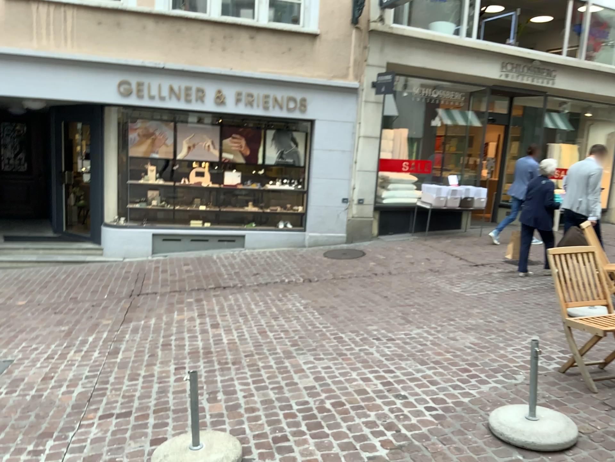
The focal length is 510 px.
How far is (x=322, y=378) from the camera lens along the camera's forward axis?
3.72 m

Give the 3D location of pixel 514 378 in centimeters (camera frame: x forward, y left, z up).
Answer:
(360, -148, -103)

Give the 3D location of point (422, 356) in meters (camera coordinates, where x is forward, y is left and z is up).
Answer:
(4.09, -0.96, -0.99)

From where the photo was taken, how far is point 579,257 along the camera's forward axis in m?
3.87

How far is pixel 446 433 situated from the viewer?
2.88 m

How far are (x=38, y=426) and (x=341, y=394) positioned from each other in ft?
6.28

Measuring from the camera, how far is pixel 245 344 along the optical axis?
14.9ft

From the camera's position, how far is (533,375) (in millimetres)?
2596

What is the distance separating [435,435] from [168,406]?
169 cm

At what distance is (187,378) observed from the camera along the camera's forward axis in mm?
3826

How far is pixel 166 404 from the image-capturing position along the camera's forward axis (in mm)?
3396

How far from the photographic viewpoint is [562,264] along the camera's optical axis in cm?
389

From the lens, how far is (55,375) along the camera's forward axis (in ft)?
13.3

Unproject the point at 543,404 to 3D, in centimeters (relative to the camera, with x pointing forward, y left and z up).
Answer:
(316, -148, -106)
